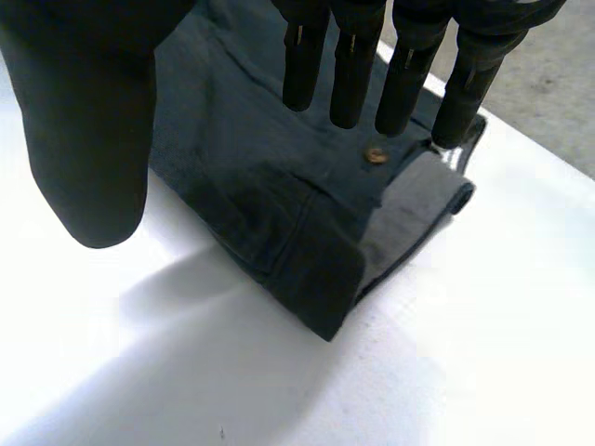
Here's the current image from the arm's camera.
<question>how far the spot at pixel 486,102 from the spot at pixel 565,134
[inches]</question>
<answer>My estimate is 5.2 in.</answer>
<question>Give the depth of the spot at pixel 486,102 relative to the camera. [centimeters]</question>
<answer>Estimated at 63.3 cm.</answer>
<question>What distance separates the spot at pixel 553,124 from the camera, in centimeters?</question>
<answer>58.2 cm or so.</answer>
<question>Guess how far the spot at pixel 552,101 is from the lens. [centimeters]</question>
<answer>Somewhere near 56.9 cm.</answer>
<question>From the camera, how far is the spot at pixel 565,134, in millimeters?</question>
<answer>576 mm or so.</answer>
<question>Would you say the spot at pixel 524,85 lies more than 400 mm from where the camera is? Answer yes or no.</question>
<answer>yes</answer>
